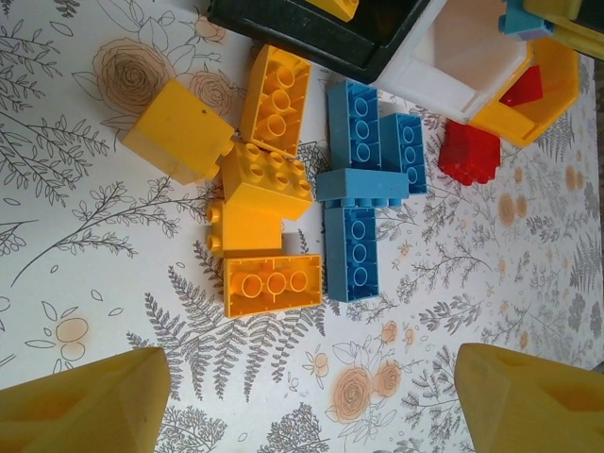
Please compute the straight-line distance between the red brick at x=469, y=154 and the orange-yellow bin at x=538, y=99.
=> The red brick at x=469, y=154 and the orange-yellow bin at x=538, y=99 are 101 millimetres apart.
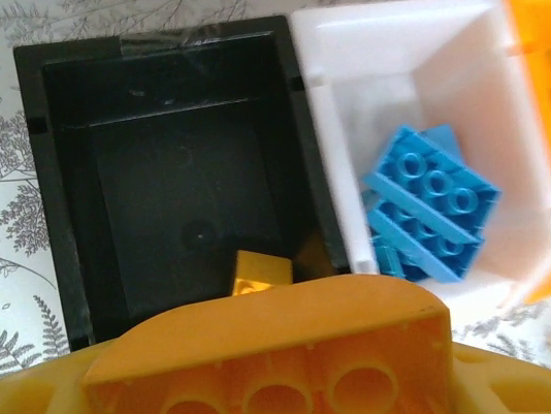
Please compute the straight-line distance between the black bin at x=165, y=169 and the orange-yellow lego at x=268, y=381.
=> The black bin at x=165, y=169 and the orange-yellow lego at x=268, y=381 are 191 millimetres apart.
